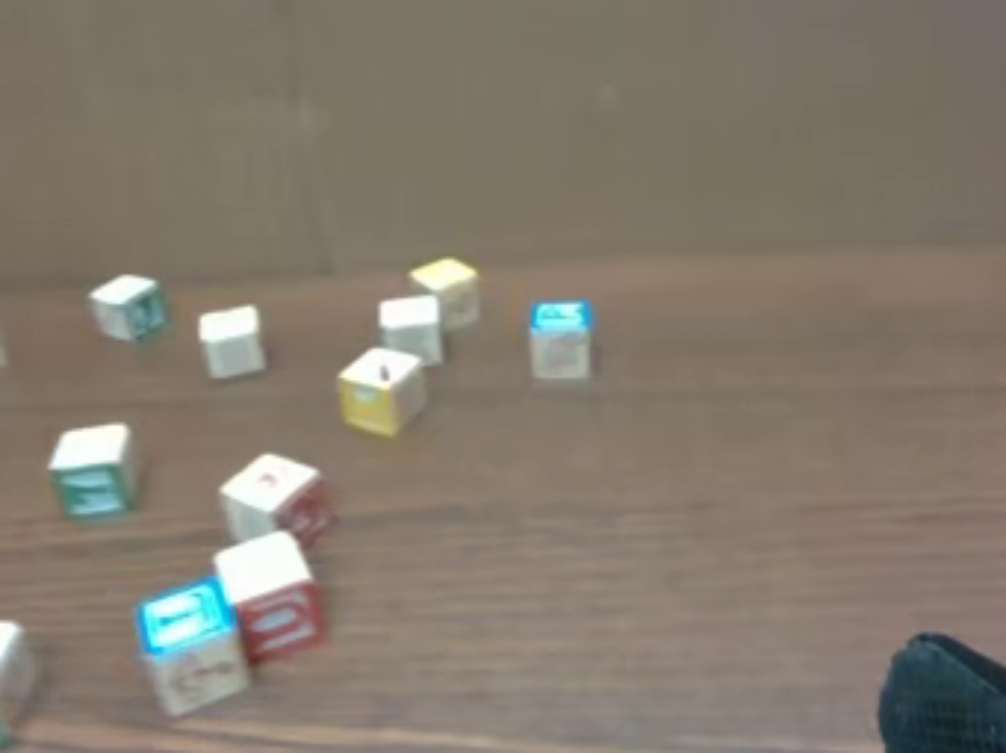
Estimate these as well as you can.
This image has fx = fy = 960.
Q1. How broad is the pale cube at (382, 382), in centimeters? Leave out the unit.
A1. 4.2

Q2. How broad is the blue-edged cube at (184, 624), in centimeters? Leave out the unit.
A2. 3.2

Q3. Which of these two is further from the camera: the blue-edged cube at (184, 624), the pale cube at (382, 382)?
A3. pale cube

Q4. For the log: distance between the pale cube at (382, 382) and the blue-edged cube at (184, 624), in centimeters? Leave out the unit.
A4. 16.2

